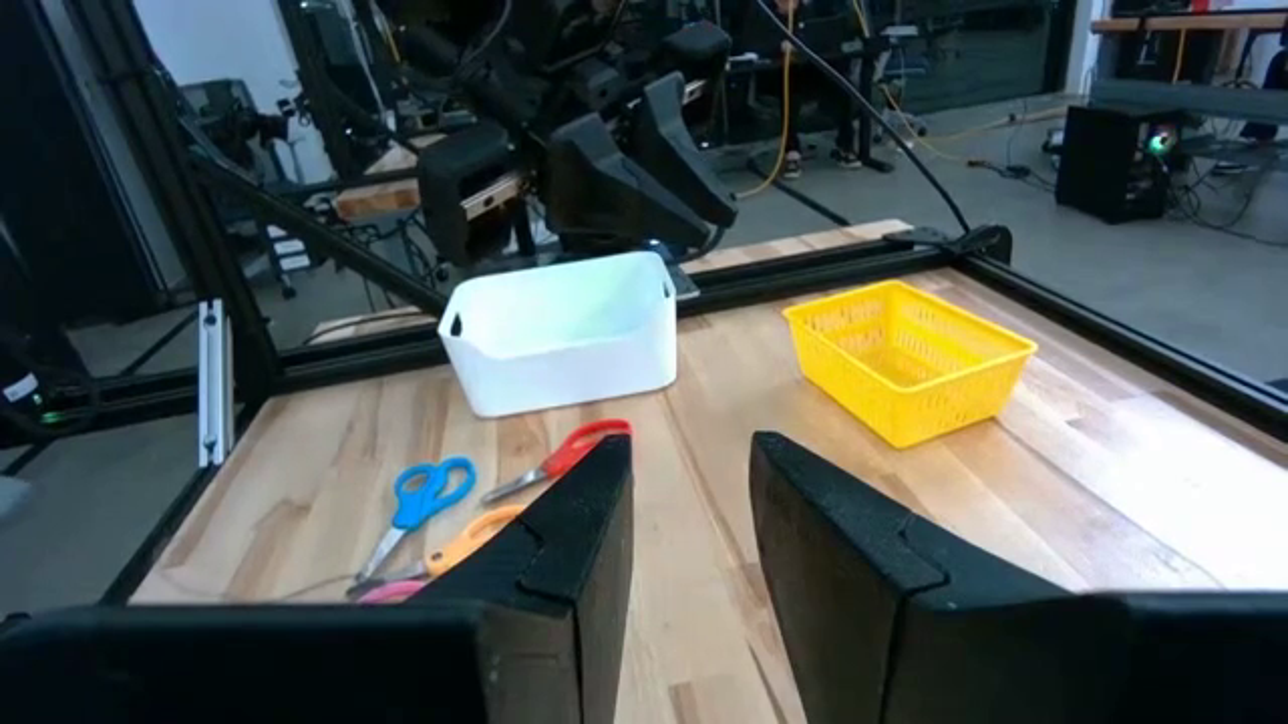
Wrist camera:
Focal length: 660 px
Estimate the white bin @ 560,348's real width, not how big it looks in the image. In cm, please. Roughly is fine. Use a full sentence. Edge to edge, the white bin @ 560,348 spans 19 cm.
What's the length of the vector from the white bin @ 560,348 to the scissors @ 516,485 (cm)? Roughly is fine. Use a full sentence. The Euclidean distance from the white bin @ 560,348 to the scissors @ 516,485 measures 12 cm.
